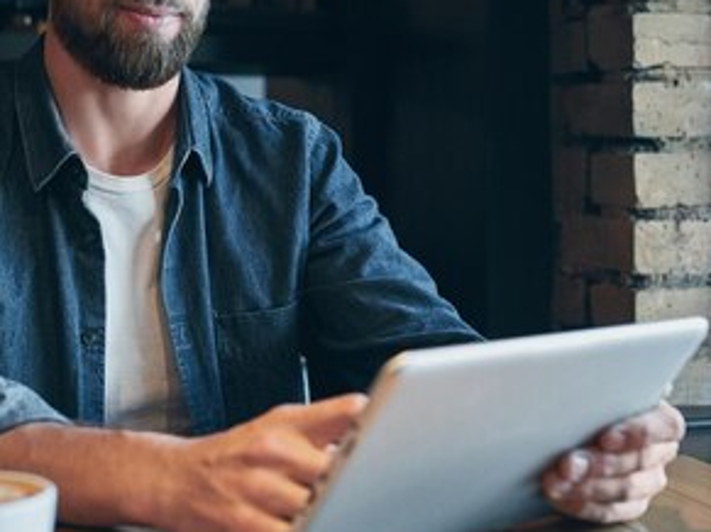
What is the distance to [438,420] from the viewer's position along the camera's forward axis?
0.93 meters

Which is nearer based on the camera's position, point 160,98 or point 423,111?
point 160,98

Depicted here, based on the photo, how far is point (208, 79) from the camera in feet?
6.09

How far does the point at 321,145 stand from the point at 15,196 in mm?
379

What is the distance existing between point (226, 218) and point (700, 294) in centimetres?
86

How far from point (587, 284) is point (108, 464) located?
54.6 inches

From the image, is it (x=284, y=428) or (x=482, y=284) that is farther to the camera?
(x=482, y=284)

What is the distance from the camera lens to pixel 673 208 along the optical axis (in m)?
2.23

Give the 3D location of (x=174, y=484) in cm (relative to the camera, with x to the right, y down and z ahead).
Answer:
(-13, 16, 110)

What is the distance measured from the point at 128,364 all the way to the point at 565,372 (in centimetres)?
75

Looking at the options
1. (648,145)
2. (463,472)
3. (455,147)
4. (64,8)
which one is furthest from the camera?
(455,147)

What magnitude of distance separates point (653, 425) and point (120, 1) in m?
0.78

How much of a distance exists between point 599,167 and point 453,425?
144 centimetres

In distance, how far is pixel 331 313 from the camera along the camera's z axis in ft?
5.62

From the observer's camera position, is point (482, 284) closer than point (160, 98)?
No

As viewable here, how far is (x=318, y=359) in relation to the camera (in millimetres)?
1763

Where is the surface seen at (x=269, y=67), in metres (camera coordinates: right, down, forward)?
(-0.17, -0.41, 3.08)

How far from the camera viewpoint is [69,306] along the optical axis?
1.60 meters

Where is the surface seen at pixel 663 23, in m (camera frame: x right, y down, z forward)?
(0.45, -0.35, 2.20)

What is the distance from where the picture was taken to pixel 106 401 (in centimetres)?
162

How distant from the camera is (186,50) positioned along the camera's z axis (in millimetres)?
1659

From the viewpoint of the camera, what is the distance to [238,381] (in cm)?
168

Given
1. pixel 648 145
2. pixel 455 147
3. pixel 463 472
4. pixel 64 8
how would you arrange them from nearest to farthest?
pixel 463 472, pixel 64 8, pixel 648 145, pixel 455 147
